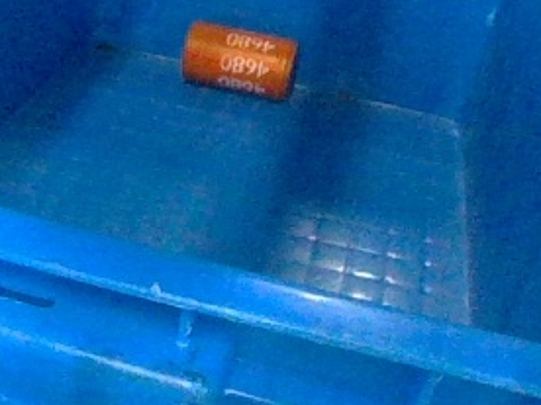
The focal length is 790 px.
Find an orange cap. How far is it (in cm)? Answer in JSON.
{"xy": [240, 61], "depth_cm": 56.3}
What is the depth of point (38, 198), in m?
0.461
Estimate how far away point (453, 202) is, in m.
0.492
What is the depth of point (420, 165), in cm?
52.2
